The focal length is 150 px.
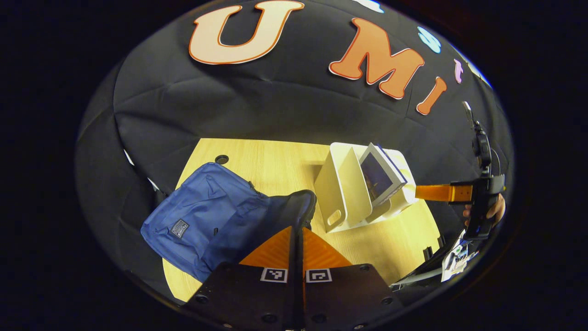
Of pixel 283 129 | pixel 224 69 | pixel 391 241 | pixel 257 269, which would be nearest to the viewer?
pixel 257 269

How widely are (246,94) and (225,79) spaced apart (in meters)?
0.098

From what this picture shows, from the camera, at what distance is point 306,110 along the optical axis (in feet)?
1.674

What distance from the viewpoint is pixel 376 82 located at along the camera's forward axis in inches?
14.65

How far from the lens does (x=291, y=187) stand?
1.660 feet

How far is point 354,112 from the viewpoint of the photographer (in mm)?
524

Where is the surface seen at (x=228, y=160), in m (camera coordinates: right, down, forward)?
(-0.252, -0.046, 0.540)

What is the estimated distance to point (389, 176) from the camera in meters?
0.307

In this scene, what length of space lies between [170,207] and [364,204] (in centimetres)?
49.8

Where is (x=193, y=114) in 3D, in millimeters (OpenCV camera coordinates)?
(-387, -248, 436)

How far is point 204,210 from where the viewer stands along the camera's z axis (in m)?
0.275

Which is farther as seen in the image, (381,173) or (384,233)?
(384,233)

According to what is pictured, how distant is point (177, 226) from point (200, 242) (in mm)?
65

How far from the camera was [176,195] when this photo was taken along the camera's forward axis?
0.262m

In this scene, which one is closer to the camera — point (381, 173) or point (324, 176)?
point (381, 173)

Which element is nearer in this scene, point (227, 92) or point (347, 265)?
point (347, 265)

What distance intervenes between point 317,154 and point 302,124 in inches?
6.71

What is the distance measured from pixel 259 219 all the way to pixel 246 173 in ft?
0.825

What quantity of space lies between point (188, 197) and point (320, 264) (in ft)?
1.072

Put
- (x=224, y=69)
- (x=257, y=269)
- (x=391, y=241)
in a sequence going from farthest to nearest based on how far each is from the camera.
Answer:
(x=391, y=241) → (x=224, y=69) → (x=257, y=269)

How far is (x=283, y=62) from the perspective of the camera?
1.055 feet

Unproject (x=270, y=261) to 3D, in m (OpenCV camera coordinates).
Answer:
(-0.015, 0.068, 0.079)

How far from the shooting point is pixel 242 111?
0.483 metres
